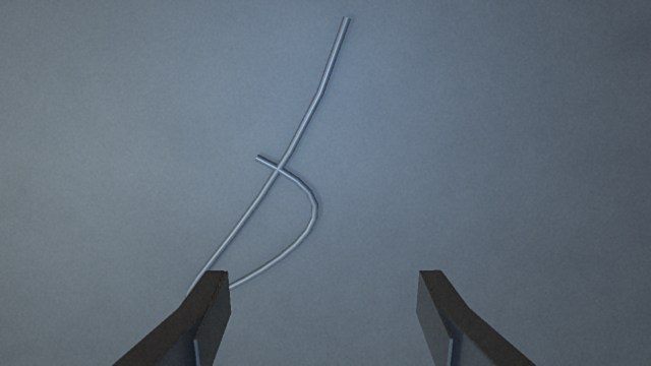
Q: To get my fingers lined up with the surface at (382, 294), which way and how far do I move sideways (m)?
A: From here, 0.052 metres right.
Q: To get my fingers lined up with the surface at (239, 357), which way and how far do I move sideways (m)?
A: From here, 0.079 metres left.
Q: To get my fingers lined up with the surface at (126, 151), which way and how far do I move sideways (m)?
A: From here, 0.154 metres left.
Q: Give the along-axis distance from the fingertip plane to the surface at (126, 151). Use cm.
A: 19.6 centimetres ahead.
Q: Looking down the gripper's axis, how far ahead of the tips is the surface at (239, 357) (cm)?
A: Looks like 19.9 centimetres.
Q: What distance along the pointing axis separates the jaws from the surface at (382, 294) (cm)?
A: Around 19.5 centimetres forward.
